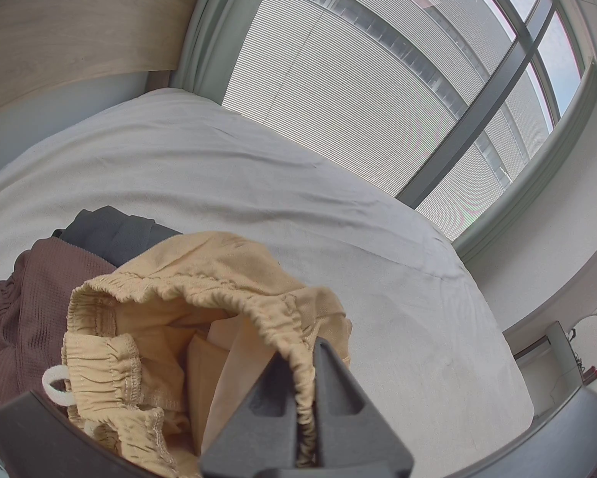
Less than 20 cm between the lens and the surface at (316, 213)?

No.

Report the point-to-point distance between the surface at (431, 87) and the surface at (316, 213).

116.0 cm.

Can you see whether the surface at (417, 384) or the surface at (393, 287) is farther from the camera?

The surface at (393, 287).

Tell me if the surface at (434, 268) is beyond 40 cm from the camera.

Yes.

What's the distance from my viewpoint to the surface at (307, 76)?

82.0 cm.

